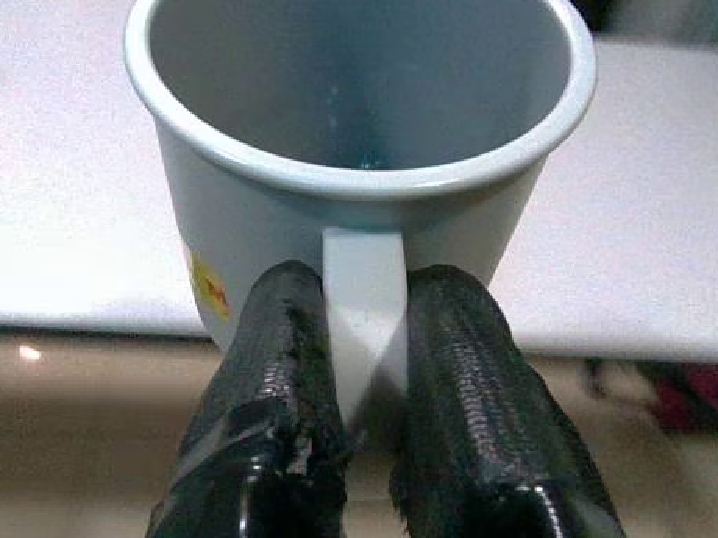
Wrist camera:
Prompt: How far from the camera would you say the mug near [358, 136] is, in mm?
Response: 163 millimetres

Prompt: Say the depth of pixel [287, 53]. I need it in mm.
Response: 142 millimetres

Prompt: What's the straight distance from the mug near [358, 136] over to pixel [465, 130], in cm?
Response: 3.3 centimetres

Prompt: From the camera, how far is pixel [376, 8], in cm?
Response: 13.6 centimetres

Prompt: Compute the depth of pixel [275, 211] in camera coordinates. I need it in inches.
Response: 3.5 inches

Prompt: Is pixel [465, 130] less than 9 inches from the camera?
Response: Yes

